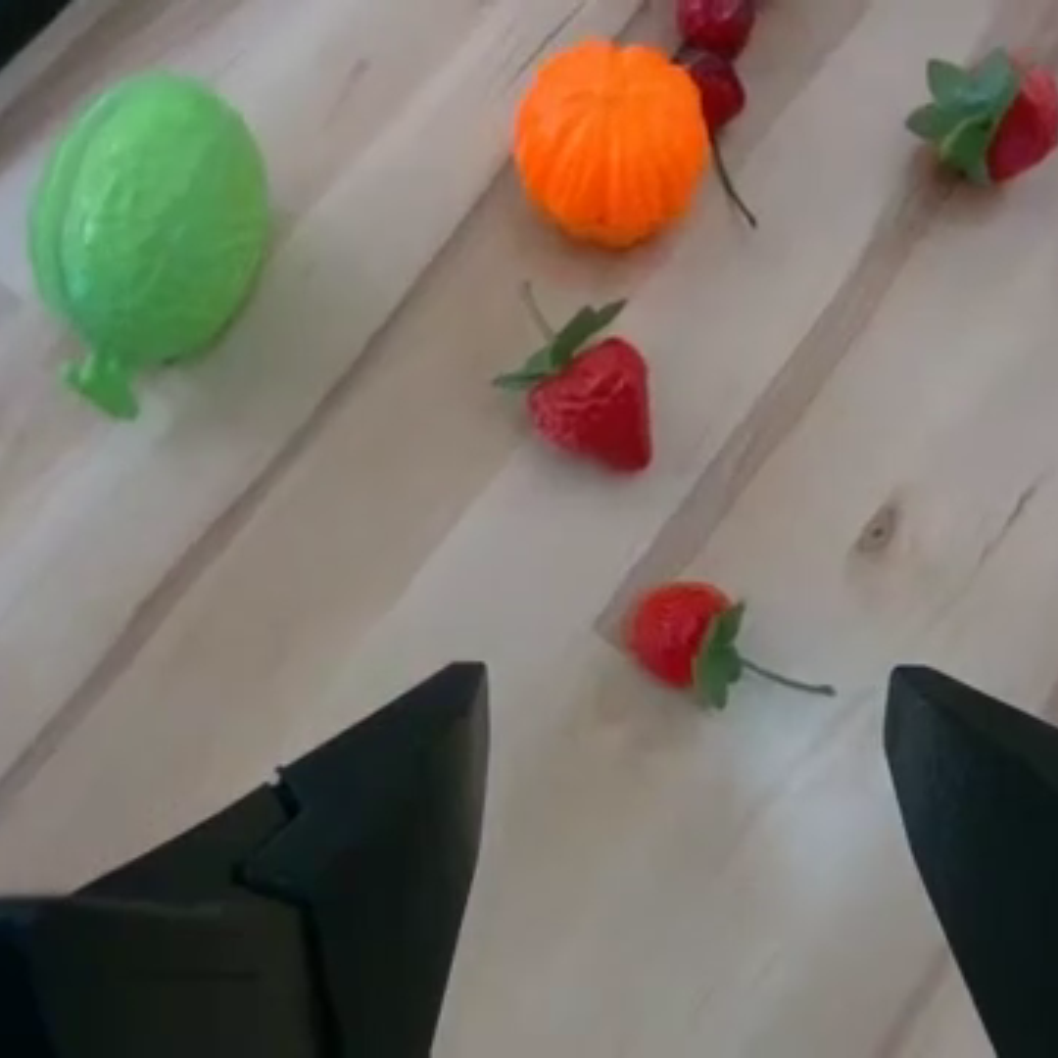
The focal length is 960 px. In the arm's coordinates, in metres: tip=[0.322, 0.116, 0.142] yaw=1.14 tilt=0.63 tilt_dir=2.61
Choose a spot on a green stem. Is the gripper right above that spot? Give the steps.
Green stem: at (721, 665)
Where the gripper would land: (606, 763)
Gap right in the image: about 0.028 m
Gap up in the image: about 0.023 m
Image right, in the arm's axes = (cos(yaw), sin(yaw)) = (cos(1.14), sin(1.14)) = (0.418, 0.909)
Image up, in the arm's axes = (-sin(yaw), cos(yaw)) = (-0.909, 0.418)
Move = gap right * image right + gap up * image up = 0.028 * (0.418, 0.909) + 0.023 * (-0.909, 0.418) = (-0.009, 0.035) m
Goal = tip + move = (0.322, 0.116) + (-0.009, 0.035) = (0.313, 0.151) m
Length of the move = sqrt((-0.009)^2 + 0.035^2) = 0.036 m
Lined up (within 0.02 m)? 0.036 >= 0.02, so no
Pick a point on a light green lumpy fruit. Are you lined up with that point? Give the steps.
Light green lumpy fruit: at (151, 218)
Where the gripper would land: (606, 763)
Gap right in the image: about -0.109 m
Gap up in the image: about 0.119 m
Image right, in the arm's axes = (cos(yaw), sin(yaw)) = (cos(1.14), sin(1.14)) = (0.418, 0.909)
Image up, in the arm's axes = (-sin(yaw), cos(yaw)) = (-0.909, 0.418)
Move = gap right * image right + gap up * image up = -0.109 * (0.418, 0.909) + 0.119 * (-0.909, 0.418) = (-0.154, -0.049) m
Goal = tip + move = (0.322, 0.116) + (-0.154, -0.049) = (0.168, 0.067) m
Length of the move = sqrt((-0.154)^2 + (-0.049)^2) = 0.162 m
Lined up (within 0.02 m)? 0.162 >= 0.02, so no
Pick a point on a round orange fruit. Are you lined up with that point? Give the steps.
Round orange fruit: at (609, 139)
Where the gripper would land: (606, 763)
Gap right in the image: about -0.002 m
Gap up in the image: about 0.149 m
Image right, in the arm's axes = (cos(yaw), sin(yaw)) = (cos(1.14), sin(1.14)) = (0.418, 0.909)
Image up, in the arm's axes = (-sin(yaw), cos(yaw)) = (-0.909, 0.418)
Move = gap right * image right + gap up * image up = -0.002 * (0.418, 0.909) + 0.149 * (-0.909, 0.418) = (-0.136, 0.060) m
Goal = tip + move = (0.322, 0.116) + (-0.136, 0.060) = (0.186, 0.176) m
Length of the move = sqrt((-0.136)^2 + 0.060^2) = 0.149 m
Lined up (within 0.02 m)? 0.149 >= 0.02, so no
